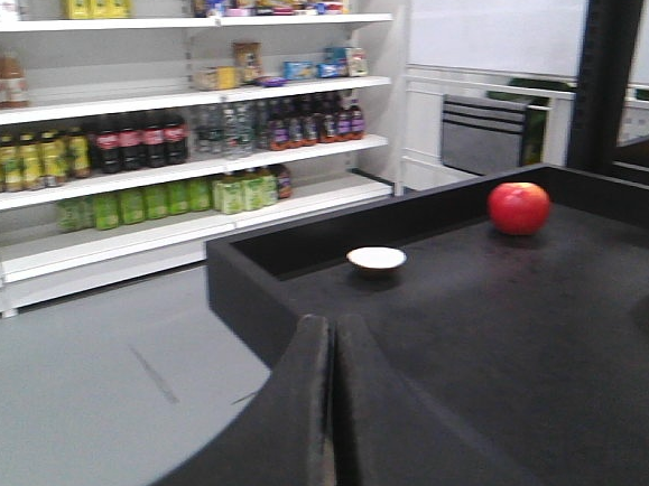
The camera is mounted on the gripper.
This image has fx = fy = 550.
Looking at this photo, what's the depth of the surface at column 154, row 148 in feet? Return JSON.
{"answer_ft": 7.8}
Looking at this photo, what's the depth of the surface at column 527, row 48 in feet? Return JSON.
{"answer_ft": 6.3}
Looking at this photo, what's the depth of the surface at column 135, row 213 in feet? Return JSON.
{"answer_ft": 8.2}
